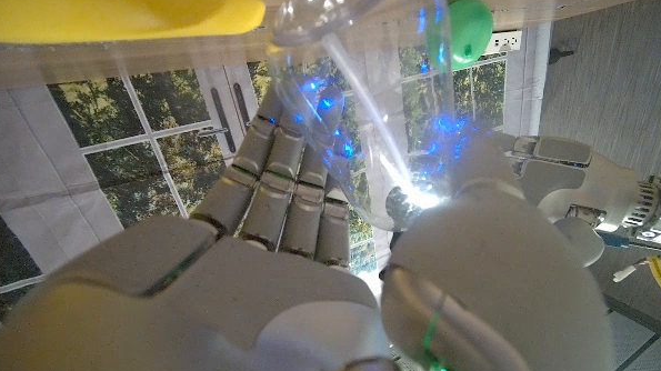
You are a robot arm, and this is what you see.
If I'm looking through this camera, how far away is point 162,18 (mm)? Approximately 137mm.
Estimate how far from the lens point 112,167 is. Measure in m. That's 0.496m.
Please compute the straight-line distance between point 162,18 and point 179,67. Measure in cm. Best guess: 37.8cm.
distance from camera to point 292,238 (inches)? Somewhere near 3.9in.
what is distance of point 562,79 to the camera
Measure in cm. The camera is 146.8cm from point 562,79.
